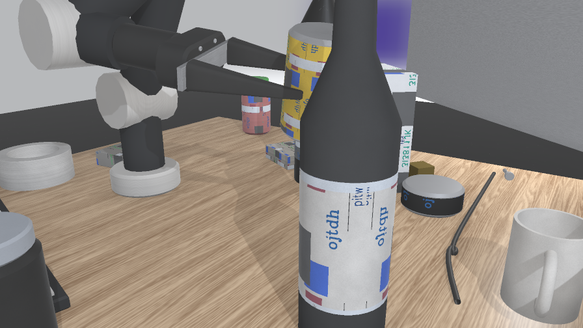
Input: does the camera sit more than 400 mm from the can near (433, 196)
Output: yep
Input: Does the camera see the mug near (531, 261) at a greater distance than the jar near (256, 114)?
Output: nope
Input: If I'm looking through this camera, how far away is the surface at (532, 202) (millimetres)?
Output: 652
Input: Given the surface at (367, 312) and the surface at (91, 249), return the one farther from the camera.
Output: surface at (91, 249)
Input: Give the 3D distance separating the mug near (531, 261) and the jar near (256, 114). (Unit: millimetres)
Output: 692
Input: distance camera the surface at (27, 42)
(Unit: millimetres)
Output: 513
